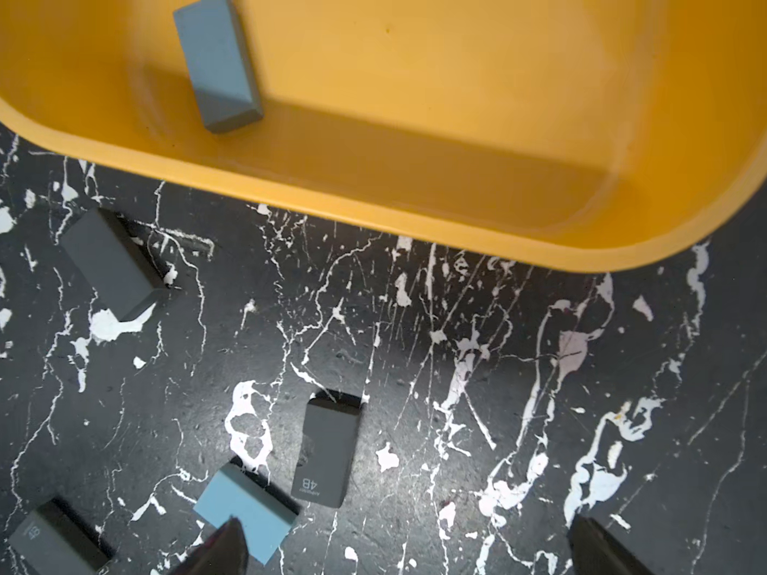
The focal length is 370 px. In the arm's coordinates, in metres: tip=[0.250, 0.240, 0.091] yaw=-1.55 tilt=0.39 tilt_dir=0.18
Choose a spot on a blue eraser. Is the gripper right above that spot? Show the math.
Blue eraser: pixel (233, 496)
Going straight down, the gripper lands at: (426, 429)
Offset right in the picture: about -0.092 m
Offset up in the picture: about -0.030 m
Picture right, in the arm's axes = (cos(yaw), sin(yaw)) = (cos(-1.55), sin(-1.55)) = (0.021, -1.000)
Picture up, in the arm's axes = (-sin(yaw), cos(yaw)) = (1.000, 0.021)
Move = offset right * picture right + offset up * picture up = -0.092 * (0.021, -1.000) + (-0.030) * (1.000, 0.021) = (-0.032, 0.091) m
Target = tip + move = (0.250, 0.240) + (-0.032, 0.091) = (0.218, 0.331) m
Distance to move = sqrt((-0.032)^2 + 0.091^2) = 0.096 m
Lined up (within 0.02 m)? 0.096 >= 0.02, so no
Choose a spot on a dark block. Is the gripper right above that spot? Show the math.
Dark block: pixel (109, 261)
Going straight down, the gripper lands at: (426, 429)
Offset right in the picture: about -0.145 m
Offset up in the picture: about 0.073 m
Picture right, in the arm's axes = (cos(yaw), sin(yaw)) = (cos(-1.55), sin(-1.55)) = (0.021, -1.000)
Picture up, in the arm's axes = (-sin(yaw), cos(yaw)) = (1.000, 0.021)
Move = offset right * picture right + offset up * picture up = -0.145 * (0.021, -1.000) + 0.073 * (1.000, 0.021) = (0.070, 0.147) m
Target = tip + move = (0.250, 0.240) + (0.070, 0.147) = (0.320, 0.387) m
Distance to move = sqrt(0.070^2 + 0.147^2) = 0.163 m
Lined up (within 0.02 m)? 0.163 >= 0.02, so no
